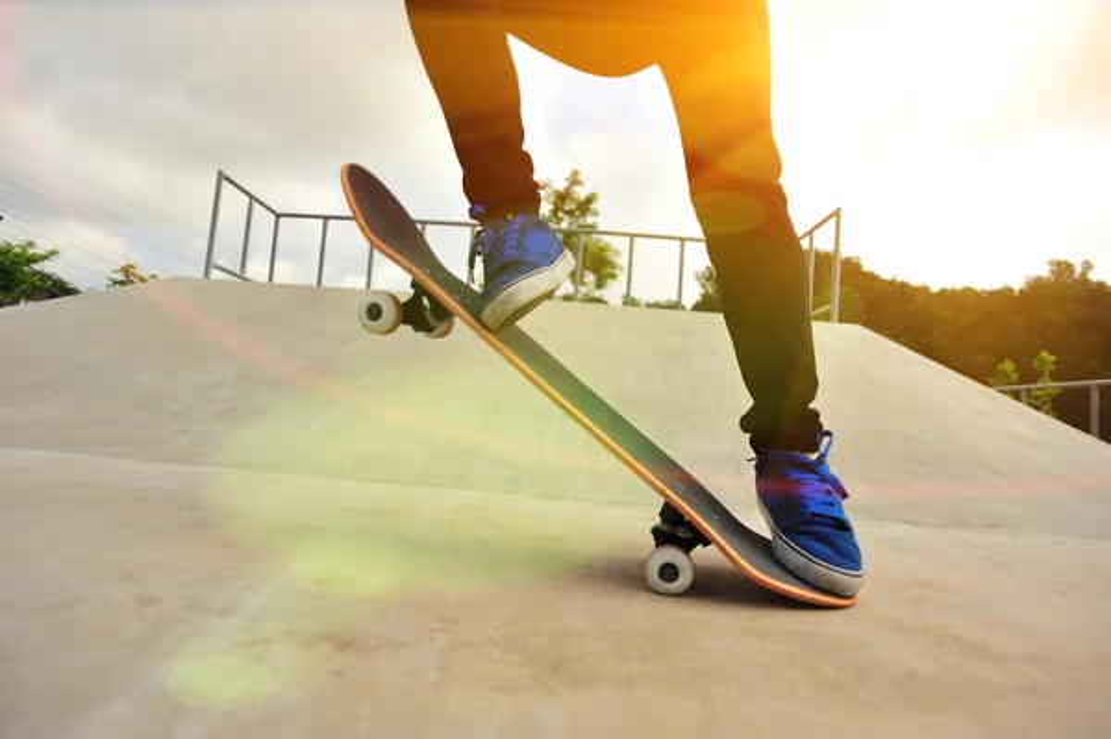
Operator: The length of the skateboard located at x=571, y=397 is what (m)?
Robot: 0.854
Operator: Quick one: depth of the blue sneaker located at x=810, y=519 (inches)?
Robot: 38.7
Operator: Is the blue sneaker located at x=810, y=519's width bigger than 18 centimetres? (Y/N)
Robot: N
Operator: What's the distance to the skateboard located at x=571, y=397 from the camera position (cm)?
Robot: 104.4
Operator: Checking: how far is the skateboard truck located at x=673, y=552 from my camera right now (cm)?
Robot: 95.0
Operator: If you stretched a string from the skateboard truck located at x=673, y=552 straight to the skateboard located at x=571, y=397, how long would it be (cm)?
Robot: 23.2
